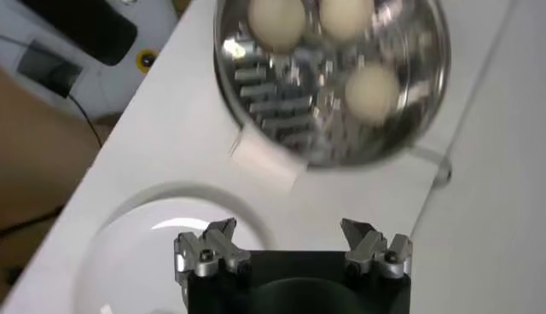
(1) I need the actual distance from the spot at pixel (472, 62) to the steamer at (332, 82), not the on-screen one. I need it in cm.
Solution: 43.7
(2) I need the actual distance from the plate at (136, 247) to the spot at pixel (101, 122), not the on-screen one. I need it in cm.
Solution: 85.6
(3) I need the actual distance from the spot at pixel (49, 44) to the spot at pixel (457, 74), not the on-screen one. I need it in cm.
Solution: 118.0
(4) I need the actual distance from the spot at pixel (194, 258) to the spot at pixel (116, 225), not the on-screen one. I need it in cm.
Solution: 37.1
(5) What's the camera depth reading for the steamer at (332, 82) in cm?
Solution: 39.5
